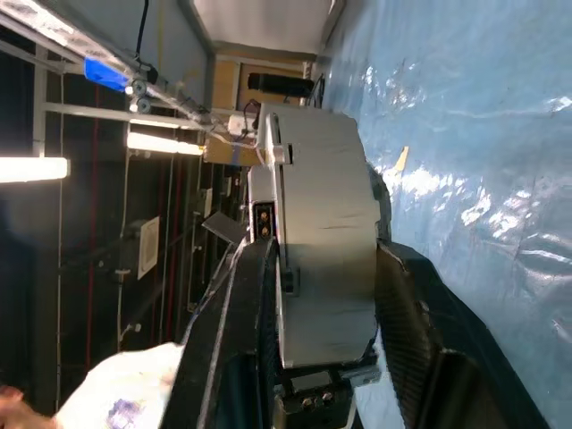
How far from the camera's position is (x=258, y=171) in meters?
0.110

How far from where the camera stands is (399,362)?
2.97 inches

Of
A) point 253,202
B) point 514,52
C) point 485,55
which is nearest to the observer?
point 253,202

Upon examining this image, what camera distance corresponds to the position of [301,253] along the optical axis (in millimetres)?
91

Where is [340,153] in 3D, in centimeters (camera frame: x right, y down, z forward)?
(1.6, -1.8, 9.7)

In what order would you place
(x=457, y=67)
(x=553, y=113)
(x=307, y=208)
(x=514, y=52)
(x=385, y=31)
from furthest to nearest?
(x=385, y=31)
(x=457, y=67)
(x=514, y=52)
(x=553, y=113)
(x=307, y=208)

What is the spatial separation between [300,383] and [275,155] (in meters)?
0.102

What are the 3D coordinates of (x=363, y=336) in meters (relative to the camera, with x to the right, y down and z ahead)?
(0.023, 0.033, 0.101)

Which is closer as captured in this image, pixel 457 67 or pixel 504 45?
pixel 504 45

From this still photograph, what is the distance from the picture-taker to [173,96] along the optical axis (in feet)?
2.788

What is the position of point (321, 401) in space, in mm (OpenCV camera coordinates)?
(16, 78, 150)

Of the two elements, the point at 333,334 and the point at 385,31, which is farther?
the point at 385,31

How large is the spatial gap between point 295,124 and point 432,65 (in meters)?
0.265

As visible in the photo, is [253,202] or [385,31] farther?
[385,31]

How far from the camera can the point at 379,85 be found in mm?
466

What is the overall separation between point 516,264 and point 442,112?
5.84 inches

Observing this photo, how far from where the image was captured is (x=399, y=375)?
7.6cm

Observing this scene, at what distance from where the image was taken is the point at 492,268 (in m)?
0.195

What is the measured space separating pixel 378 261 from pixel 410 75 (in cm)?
32.7

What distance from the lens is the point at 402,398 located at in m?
0.074

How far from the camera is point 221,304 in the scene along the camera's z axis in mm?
69

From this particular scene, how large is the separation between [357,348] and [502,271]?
4.96 inches

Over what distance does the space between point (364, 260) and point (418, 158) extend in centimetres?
25.2
